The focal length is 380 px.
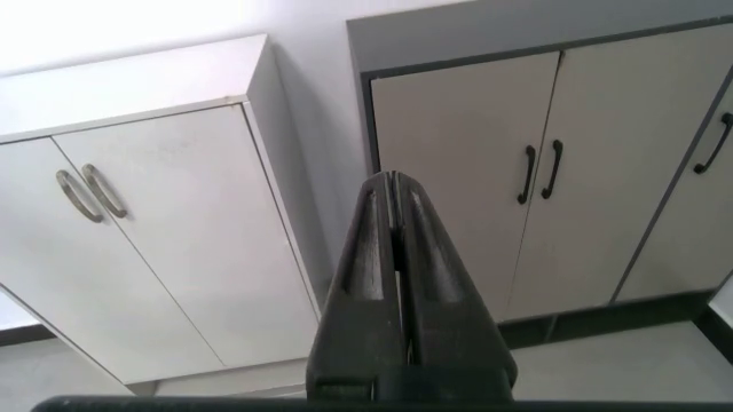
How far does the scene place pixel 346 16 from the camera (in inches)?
26.66

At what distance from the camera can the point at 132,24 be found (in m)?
0.633

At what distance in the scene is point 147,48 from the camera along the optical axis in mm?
656

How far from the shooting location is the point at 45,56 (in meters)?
0.642

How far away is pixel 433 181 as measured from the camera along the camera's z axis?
0.629 metres

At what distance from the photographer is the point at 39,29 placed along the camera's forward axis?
2.030 feet
